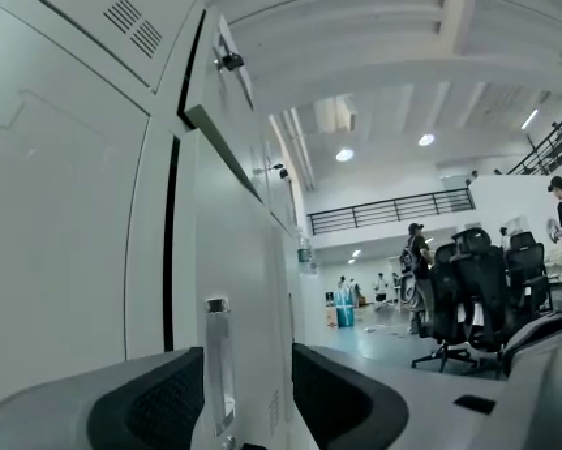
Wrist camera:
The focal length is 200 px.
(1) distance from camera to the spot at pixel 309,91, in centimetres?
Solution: 144 centimetres or so.
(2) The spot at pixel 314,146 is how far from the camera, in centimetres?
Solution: Around 544 centimetres.
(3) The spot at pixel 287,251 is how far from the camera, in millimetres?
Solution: Close to 525 millimetres.
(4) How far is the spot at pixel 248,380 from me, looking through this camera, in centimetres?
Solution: 17 centimetres or so.
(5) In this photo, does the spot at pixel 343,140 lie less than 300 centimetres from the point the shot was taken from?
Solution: No.
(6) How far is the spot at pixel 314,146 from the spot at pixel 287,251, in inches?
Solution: Estimated: 216 inches.
